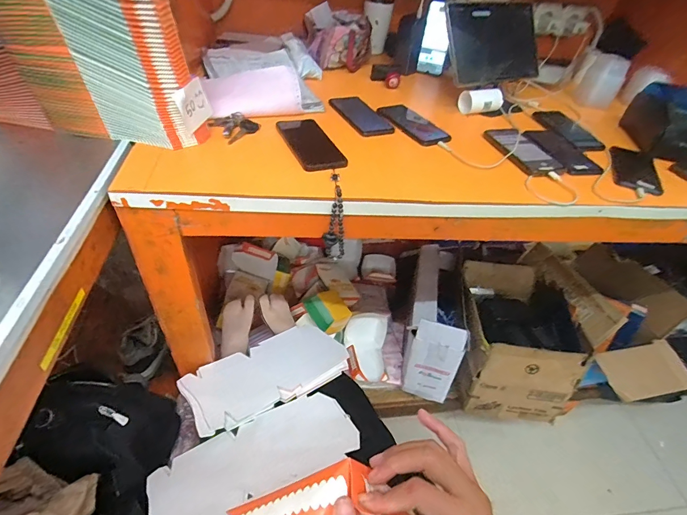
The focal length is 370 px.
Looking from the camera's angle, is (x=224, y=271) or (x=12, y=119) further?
(x=224, y=271)

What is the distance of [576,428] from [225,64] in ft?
4.79

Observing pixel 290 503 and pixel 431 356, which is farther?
pixel 431 356

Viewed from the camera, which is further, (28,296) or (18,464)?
(18,464)

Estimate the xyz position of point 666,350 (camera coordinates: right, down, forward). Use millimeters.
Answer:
(902, 261, 1046)

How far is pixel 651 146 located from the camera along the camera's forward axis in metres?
0.87

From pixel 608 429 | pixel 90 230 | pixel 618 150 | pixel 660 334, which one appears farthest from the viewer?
pixel 660 334

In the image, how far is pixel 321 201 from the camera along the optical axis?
55.2cm

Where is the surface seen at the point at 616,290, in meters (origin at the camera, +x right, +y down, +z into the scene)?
(0.996, 0.121, 1.365)

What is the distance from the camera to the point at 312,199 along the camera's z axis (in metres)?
0.55

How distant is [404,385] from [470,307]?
286 mm

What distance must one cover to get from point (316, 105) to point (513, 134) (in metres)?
0.41

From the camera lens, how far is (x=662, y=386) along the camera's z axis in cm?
103.5

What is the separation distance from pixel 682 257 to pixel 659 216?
4.187ft

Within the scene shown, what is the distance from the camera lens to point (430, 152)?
70.4 cm

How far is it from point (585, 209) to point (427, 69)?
0.61 metres

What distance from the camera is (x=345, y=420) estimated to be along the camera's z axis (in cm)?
64.3

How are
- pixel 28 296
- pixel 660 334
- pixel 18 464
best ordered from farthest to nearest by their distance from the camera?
pixel 660 334 > pixel 18 464 > pixel 28 296

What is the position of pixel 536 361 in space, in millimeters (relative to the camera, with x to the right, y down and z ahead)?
(468, 253, 908)

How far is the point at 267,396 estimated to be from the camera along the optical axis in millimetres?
735

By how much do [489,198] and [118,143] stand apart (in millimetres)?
634

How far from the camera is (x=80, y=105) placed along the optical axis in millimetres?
565

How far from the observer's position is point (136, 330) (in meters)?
1.11
